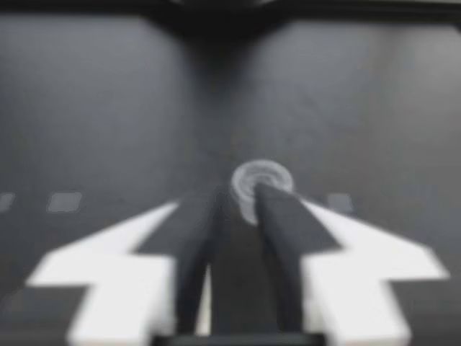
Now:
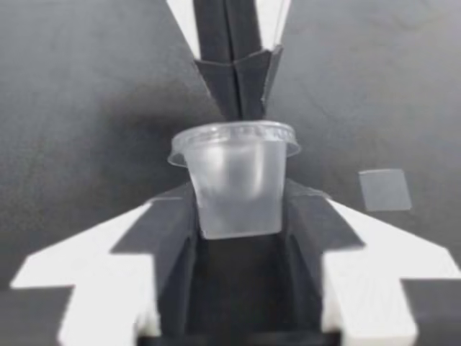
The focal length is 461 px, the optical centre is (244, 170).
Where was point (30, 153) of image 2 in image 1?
[168, 183]
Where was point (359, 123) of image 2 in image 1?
[325, 174]
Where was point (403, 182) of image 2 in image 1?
[346, 199]
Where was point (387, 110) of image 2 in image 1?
[340, 168]
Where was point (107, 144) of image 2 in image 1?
[204, 180]
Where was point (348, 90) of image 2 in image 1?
[321, 159]
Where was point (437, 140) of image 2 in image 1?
[365, 181]
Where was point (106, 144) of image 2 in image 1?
[203, 180]
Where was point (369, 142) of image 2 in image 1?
[330, 182]
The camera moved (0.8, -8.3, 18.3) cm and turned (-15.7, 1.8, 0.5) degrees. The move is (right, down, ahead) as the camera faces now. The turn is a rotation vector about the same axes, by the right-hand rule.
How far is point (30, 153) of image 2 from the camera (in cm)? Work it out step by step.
In image 1: (168, 183)
Lens distortion: small
Without the rotation = (168, 183) rotated by (15.7, -1.8, -0.5) degrees = (150, 55)
Disparity in x = 150 - 30 = 120 px
Pixels from centre = 150 - 244 = -94 px
Depth = (focal length · move right - pixels from centre · move ahead) / disparity = (461 · 0.8 - (-94) · 18.3) / 120 = (368.8 - (-1720.2)) / 120 = 2089 / 120 = 17.4 cm
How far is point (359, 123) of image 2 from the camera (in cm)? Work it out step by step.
In image 1: (325, 174)
Lens distortion: small
Without the rotation = (325, 174) rotated by (15.7, -1.8, -0.5) degrees = (312, 44)
Disparity in y = 44 - 123 = -79 px
Pixels from centre = 44 - 170 = -126 px
Depth = (focal length · move down - pixels from centre · move ahead) / disparity = (461 · (-8.3) - (-126) · 18.3) / (-79) = (-3826.3 - (-2305.8)) / (-79) = -1520.5 / (-79) = 19.2 cm
